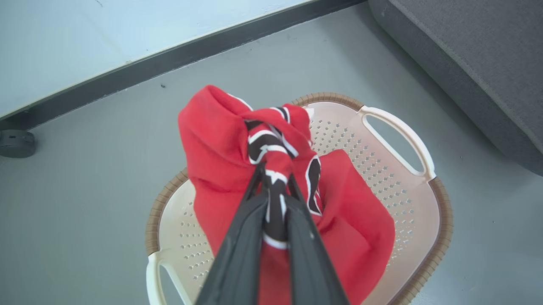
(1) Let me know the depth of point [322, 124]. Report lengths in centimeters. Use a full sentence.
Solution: The distance between the lens and point [322, 124] is 32.0 centimetres.
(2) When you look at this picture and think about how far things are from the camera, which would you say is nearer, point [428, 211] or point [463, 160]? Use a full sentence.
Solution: Between point [428, 211] and point [463, 160], the one that comes first in depth is point [428, 211].
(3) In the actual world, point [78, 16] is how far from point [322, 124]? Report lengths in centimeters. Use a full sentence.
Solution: The distance from point [78, 16] to point [322, 124] is 44.8 centimetres.
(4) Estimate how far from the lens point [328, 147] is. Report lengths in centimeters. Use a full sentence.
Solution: Judging by eye, point [328, 147] is 34.3 centimetres from the camera.
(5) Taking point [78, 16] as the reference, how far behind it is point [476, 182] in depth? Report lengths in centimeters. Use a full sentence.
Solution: The camera's distance to point [476, 182] is greater than its distance to point [78, 16] by 7.9 centimetres.
